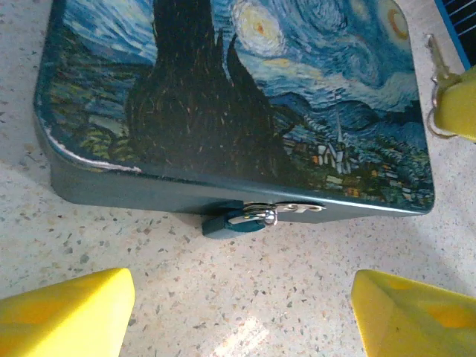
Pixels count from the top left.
**Question:** If the padlock @ (222, 222) were pushed straight toward the key @ (439, 63), which way would it move from the camera's view, left or right?
A: left B: right
**Answer:** B

**Question:** If the photo is flipped horizontally, on which side of the padlock @ (222, 222) would the key @ (439, 63) appear: right or left?
A: left B: right
**Answer:** A

